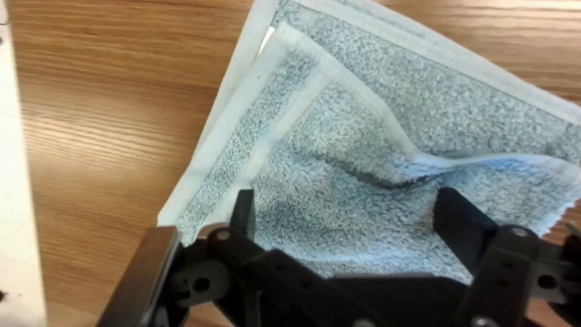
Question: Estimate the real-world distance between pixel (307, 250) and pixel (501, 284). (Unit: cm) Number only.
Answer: 12.0

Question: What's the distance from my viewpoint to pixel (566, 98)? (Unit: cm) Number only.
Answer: 15.5

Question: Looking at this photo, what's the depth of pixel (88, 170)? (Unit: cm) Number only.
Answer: 24.3

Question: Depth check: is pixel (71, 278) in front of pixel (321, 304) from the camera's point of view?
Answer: Nope.

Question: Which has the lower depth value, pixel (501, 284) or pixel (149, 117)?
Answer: pixel (501, 284)

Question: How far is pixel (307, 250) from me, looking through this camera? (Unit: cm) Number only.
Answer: 19.4

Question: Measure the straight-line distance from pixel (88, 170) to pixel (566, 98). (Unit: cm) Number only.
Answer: 29.1

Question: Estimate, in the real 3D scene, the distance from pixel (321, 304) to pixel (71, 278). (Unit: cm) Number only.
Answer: 28.1

